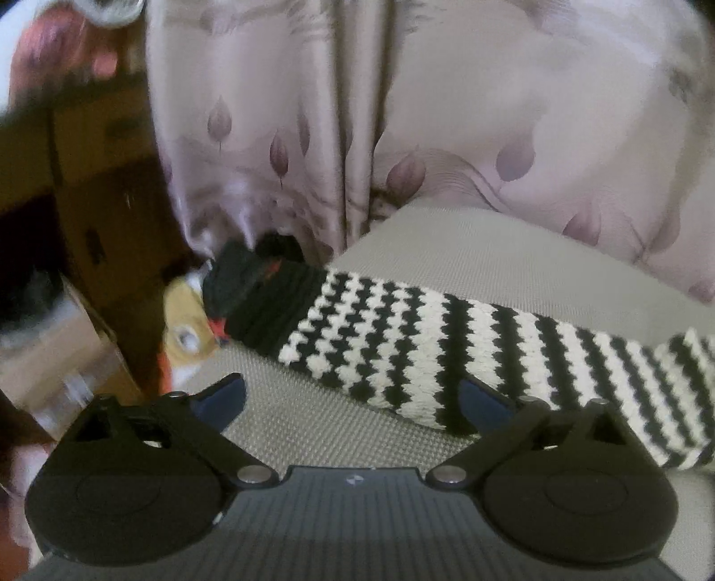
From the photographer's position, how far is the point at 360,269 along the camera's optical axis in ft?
0.815

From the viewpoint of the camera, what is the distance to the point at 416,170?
1.509 feet

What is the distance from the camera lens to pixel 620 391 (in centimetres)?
12.9

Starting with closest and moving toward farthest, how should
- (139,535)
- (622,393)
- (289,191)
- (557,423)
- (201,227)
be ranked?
(139,535) → (557,423) → (622,393) → (289,191) → (201,227)

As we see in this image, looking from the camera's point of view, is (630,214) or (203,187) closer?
(630,214)

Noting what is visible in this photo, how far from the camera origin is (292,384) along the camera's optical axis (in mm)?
165

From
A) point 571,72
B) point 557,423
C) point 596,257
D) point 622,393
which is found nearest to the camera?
point 557,423

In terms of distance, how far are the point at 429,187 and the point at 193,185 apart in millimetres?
514

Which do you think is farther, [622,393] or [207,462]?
[622,393]

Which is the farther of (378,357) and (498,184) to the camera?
(498,184)

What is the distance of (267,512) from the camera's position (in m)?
0.048

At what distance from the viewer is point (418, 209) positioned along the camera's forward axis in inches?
13.07

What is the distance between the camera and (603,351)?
0.153 metres

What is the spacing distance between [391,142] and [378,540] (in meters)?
0.482

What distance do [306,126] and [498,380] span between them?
0.473 m

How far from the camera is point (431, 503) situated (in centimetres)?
5.2

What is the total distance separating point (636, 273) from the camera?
8.32 inches

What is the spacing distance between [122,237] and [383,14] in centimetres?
63.9

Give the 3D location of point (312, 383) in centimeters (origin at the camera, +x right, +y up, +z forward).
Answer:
(-2.0, -4.3, 16.4)

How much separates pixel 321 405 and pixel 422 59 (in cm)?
42.9

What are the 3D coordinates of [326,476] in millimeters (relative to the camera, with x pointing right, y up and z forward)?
(-5, -36, 60)

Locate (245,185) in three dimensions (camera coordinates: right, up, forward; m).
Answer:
(-0.224, 0.234, 0.641)

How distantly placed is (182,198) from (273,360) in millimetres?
613
